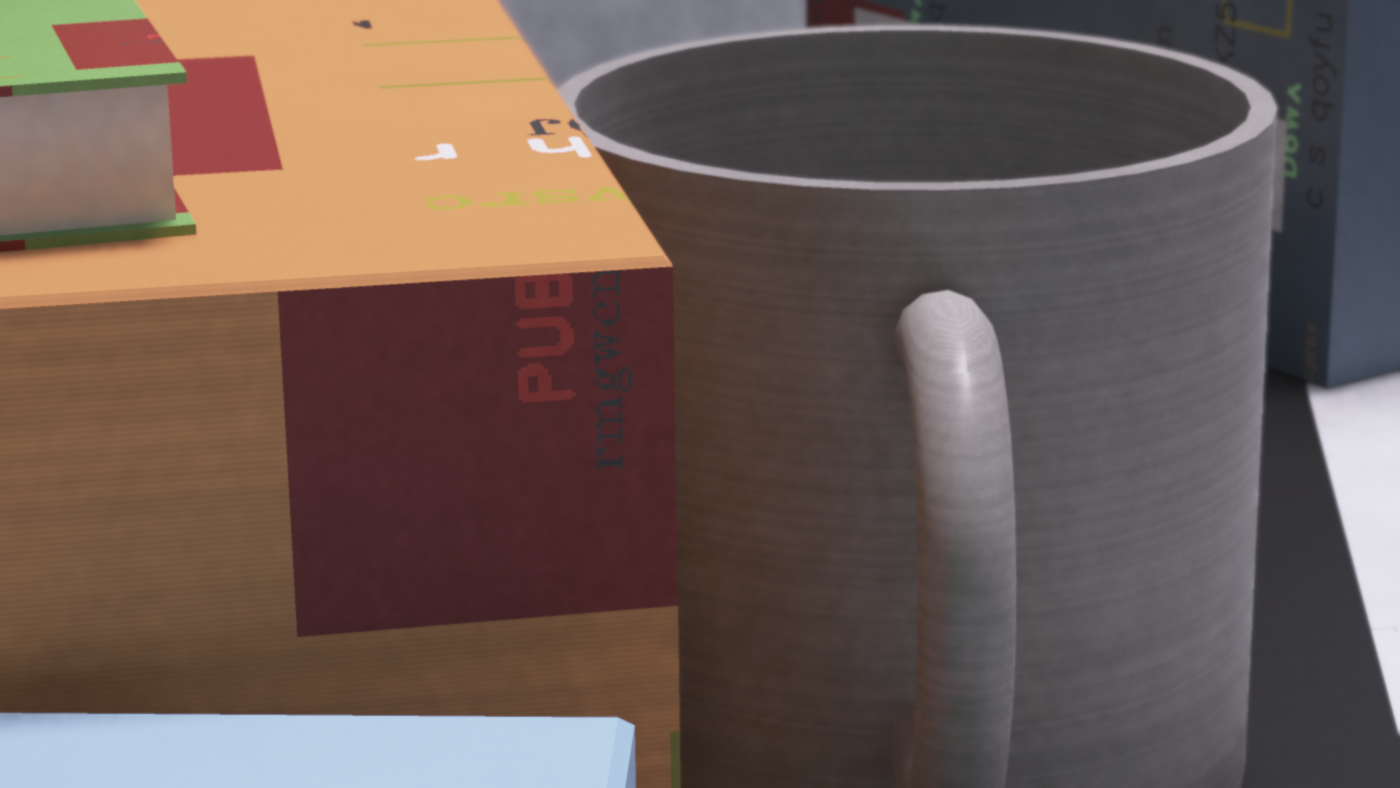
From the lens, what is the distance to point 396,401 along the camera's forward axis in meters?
0.269

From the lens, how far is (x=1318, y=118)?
51.7cm

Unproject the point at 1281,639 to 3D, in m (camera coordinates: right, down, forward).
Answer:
(0.080, 0.034, 0.426)

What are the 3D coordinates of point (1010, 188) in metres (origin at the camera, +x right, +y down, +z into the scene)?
(0.033, -0.022, 0.327)

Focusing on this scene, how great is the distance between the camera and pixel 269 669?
0.901ft

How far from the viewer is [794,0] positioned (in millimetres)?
3529

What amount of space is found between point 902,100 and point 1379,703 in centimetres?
10.1

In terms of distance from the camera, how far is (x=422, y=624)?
0.276m

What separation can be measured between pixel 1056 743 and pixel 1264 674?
0.242 ft

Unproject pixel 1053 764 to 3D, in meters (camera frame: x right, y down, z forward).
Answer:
(0.040, 0.042, 0.351)

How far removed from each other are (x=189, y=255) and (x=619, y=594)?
0.160 ft

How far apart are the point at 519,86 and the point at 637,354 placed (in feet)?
0.232

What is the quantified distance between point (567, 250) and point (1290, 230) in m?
0.280

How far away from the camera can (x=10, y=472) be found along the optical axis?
0.264m

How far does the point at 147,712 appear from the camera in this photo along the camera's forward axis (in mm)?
274

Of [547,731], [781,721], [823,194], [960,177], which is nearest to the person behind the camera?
[547,731]

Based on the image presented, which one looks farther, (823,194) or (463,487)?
(823,194)

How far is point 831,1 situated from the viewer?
62.6cm

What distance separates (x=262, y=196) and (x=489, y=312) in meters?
0.035

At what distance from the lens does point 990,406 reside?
1.007 ft

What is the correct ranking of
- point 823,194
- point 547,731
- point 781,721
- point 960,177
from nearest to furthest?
point 547,731
point 823,194
point 781,721
point 960,177
